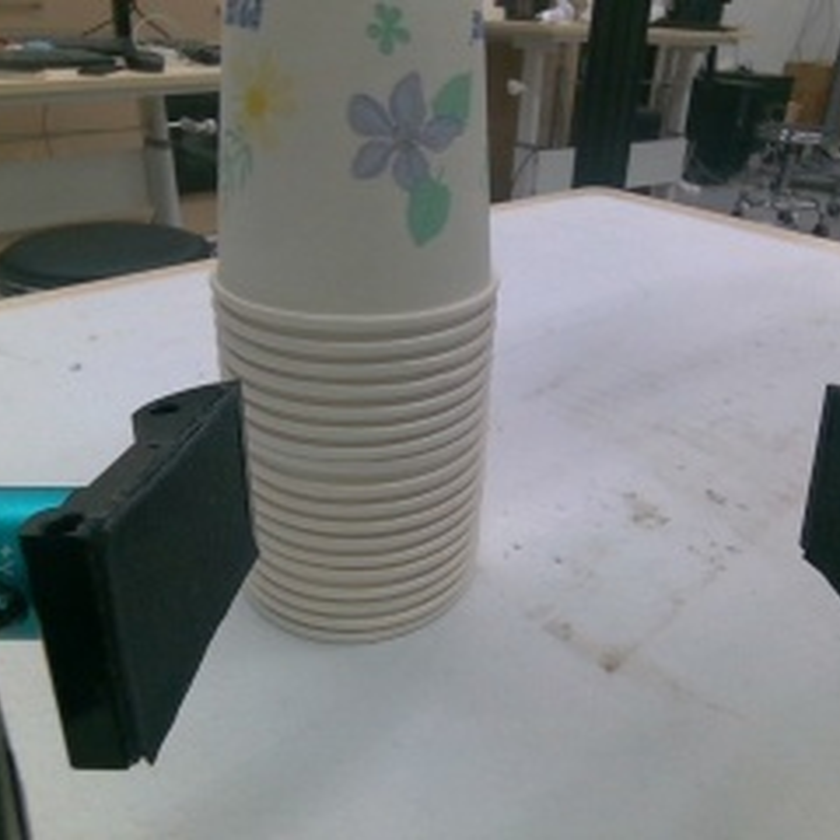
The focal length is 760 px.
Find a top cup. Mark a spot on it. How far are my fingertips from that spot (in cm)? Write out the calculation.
Where the fingertips would meet: at (527, 469), depth ≈ 11.4 cm
Top cup: at (351, 75), depth ≈ 14.7 cm
Forward = object depth - fingertip depth = 14.7 - 11.4 = 3.3 cm
Right of the fingertips ≈ -3.1 cm
Down from the fingertips ≈ -7.4 cm
Distance = √(forward² + right² + down²) = √(3.3² + (-3.1)² + (-7.4)²) = 8.7 cm
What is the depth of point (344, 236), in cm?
15.9
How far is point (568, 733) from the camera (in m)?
0.187
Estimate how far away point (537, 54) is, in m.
2.194
